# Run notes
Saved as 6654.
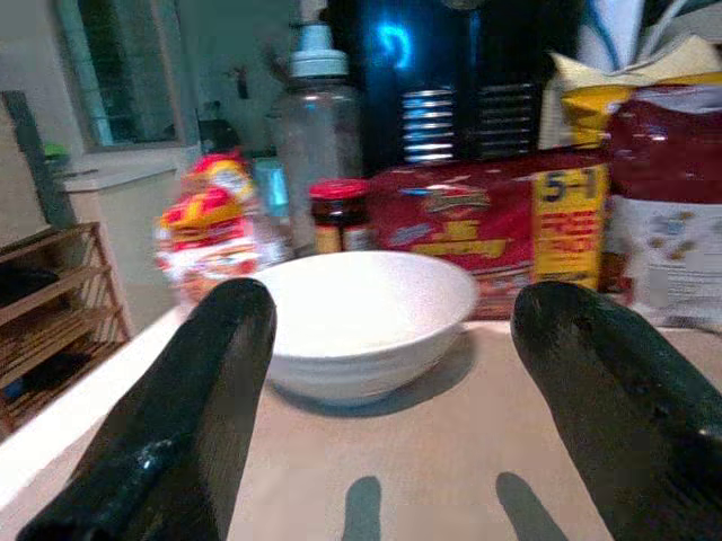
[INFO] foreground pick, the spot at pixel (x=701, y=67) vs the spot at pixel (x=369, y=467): the spot at pixel (x=369, y=467)
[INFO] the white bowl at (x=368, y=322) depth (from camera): 315 mm
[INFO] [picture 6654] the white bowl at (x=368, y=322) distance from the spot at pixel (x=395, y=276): 37 mm
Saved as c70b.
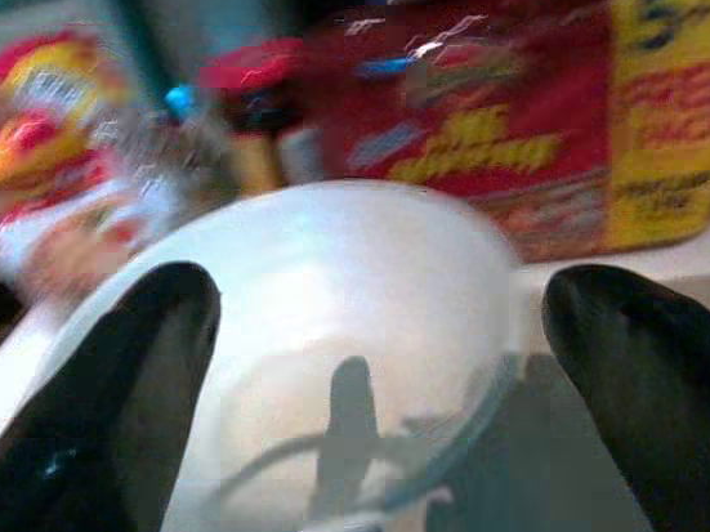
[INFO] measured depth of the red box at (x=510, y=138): 196 mm
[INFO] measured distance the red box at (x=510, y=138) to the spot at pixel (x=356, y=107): 60 mm
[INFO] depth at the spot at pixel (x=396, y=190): 206 mm
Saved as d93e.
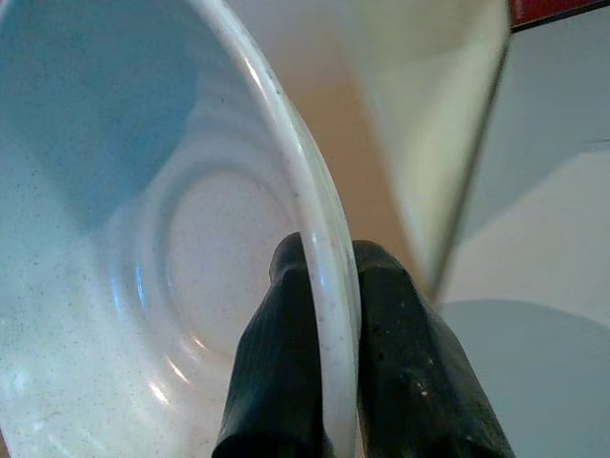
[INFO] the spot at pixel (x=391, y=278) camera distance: 72 mm
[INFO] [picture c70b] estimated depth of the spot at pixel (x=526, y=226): 216 mm
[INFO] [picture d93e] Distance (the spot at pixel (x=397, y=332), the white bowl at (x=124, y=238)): 120 mm
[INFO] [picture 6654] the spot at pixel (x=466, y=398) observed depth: 268 mm
